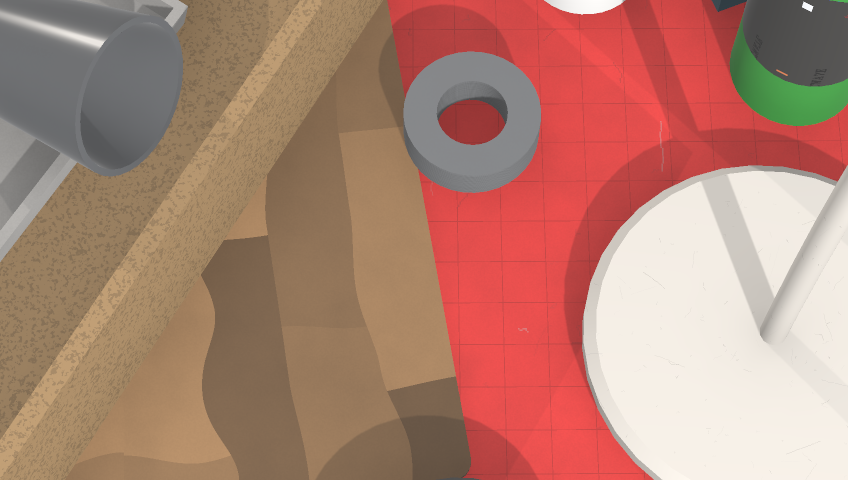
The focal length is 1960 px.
### Can you estimate how far the spot at x=740, y=185 is from the spot at x=62, y=182 in metres? Digits only.
0.305

### How far does the spot at x=91, y=397 lie from the point of view of this shot in metres? Digits only.
0.814

### What is the distance between the camera and the spot at x=62, y=182 in metres? Digits only.
0.887

